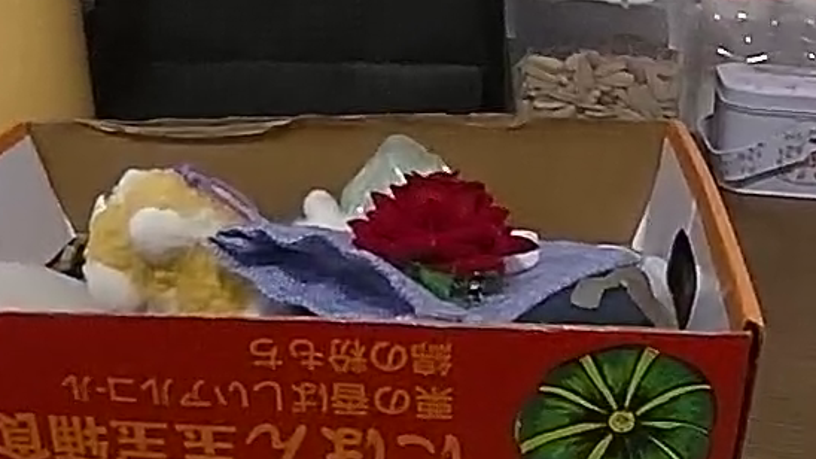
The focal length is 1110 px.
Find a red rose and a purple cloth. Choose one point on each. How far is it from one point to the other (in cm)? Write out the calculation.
Red rose: at (440, 219), depth ≈ 36.4 cm
Purple cloth: at (307, 267), depth ≈ 35.1 cm
Offset in the image plane ≈ 4.7 cm
Depth offset = 36.4 - 35.1 = 1.3 cm
Straight-line distance = sqrt(offset in the image plane^2 + depth offset^2) = sqrt(4.7^2 + 1.3^2) = 4.9 cm
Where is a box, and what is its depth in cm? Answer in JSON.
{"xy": [414, 422], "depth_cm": 32.6}
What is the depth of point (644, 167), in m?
0.497
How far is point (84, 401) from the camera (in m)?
0.346
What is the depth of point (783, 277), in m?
0.494
